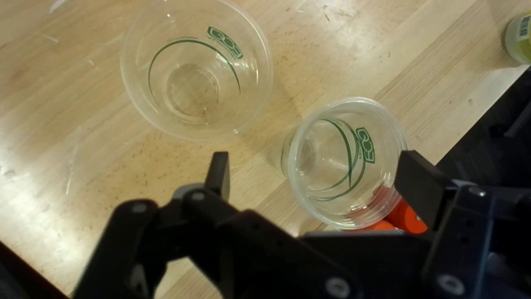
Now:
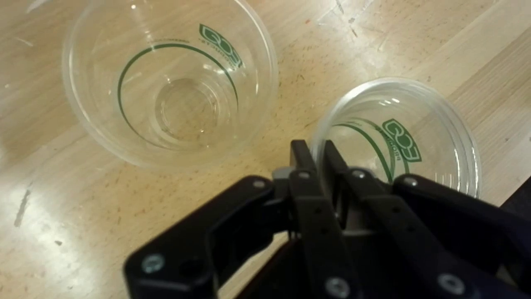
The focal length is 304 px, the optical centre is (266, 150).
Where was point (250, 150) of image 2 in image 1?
[246, 121]
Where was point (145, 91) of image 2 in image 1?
[157, 76]
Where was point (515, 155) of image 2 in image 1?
[456, 114]
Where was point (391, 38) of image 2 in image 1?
[358, 21]
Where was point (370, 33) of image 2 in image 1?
[340, 17]
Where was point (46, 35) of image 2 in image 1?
[69, 32]
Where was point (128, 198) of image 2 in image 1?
[152, 165]
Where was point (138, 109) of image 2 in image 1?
[153, 91]
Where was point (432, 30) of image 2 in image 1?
[391, 13]
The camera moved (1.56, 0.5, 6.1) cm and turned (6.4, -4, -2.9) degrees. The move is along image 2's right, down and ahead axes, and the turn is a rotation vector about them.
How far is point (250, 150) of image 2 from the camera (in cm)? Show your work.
Same point in image 1: (246, 121)
Lens distortion: small
With the camera's turn undone = (246, 121) rotated by (-6.4, 4, 2.9) degrees = (268, 155)
Shift in x = 268 − 250 = 18 px
Pixels from centre = 268 − 266 = 2 px
Depth = (focal length × move right − pixels from centre × move ahead) ÷ shift = (304 × 1.56 − 2 × 6.1) ÷ 18 = (474.24 − 12.2) ÷ 18 = 462.04 ÷ 18 = 25.7 cm
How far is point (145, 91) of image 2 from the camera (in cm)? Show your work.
Same point in image 1: (157, 76)
Lens distortion: small
With the camera's turn undone = (157, 76) rotated by (-6.4, 4, 2.9) degrees = (185, 108)
Shift in x = 185 − 145 = 40 px
Pixels from centre = 185 − 266 = -81 px
Depth = (focal length × move right − pixels from centre × move ahead) ÷ shift = (304 × 1.56 − (-81) × 6.1) ÷ 40 = (474.24 − (-494.1)) ÷ 40 = 968.34 ÷ 40 = 24.2 cm
